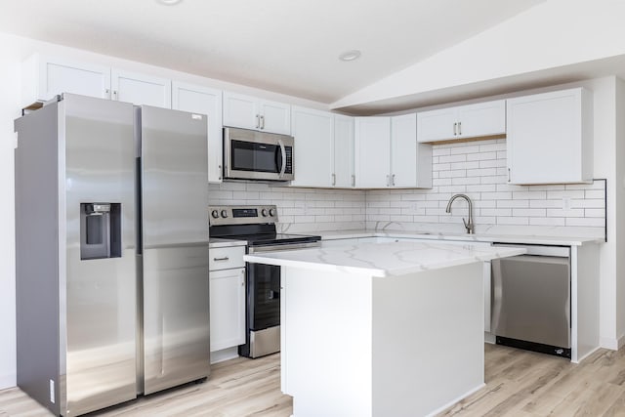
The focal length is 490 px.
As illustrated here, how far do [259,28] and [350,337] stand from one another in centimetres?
220

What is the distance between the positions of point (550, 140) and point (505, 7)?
1098mm

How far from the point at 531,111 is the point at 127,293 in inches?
132

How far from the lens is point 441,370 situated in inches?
106

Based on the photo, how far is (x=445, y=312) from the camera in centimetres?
271

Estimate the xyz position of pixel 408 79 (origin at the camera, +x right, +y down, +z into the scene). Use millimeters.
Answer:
(866, -1161, 4406)

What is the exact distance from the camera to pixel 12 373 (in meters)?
3.07

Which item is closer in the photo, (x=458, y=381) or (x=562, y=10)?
(x=458, y=381)

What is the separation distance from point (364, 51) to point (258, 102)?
3.17 feet

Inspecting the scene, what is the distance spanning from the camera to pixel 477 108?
14.3 feet

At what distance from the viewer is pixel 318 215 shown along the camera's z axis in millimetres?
5102

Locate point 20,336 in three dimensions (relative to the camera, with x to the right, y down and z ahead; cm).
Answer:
(-180, 79, 302)

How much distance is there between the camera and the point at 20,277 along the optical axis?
3.02 m

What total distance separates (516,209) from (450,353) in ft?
7.01

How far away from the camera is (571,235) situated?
3.85m

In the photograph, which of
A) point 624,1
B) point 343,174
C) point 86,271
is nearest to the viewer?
point 86,271

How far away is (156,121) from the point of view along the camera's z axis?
2896mm

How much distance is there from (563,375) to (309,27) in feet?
9.68

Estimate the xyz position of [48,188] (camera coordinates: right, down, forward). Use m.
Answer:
(-1.44, -0.11, 2.67)

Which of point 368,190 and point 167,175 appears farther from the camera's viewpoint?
point 368,190

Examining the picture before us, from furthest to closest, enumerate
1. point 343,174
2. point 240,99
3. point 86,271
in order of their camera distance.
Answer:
point 343,174 > point 240,99 > point 86,271

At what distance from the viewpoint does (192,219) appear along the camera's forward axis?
3053 millimetres

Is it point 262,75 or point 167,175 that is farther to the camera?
point 262,75
